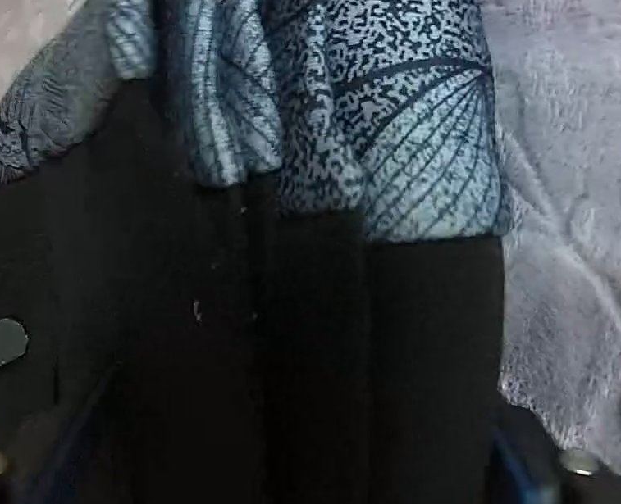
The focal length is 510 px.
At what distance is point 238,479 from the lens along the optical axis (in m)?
0.077

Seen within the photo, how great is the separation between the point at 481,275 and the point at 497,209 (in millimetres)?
12

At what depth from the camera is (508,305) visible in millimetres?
90

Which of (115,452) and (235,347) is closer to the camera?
(235,347)

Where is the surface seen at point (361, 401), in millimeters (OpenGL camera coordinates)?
(8, -22, -73)

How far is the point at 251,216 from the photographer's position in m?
0.075

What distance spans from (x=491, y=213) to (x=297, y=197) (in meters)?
0.032

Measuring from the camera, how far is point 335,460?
0.245 feet

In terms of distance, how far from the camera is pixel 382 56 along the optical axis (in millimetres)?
78

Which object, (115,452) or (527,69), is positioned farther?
(115,452)

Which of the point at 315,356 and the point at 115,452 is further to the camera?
the point at 115,452

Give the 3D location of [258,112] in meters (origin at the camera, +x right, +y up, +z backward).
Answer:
(-0.008, 0.021, -0.074)

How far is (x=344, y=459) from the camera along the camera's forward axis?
7.4 centimetres

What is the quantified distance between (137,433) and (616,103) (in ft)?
0.354

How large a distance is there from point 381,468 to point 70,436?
0.182 ft

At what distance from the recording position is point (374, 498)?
7.3 centimetres

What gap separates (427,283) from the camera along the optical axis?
2.99 inches

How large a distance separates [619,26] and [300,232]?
6.3 centimetres

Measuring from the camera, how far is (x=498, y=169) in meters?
0.082

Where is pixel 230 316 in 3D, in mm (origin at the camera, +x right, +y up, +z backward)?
(-12, -10, -74)

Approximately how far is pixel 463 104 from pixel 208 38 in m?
0.043
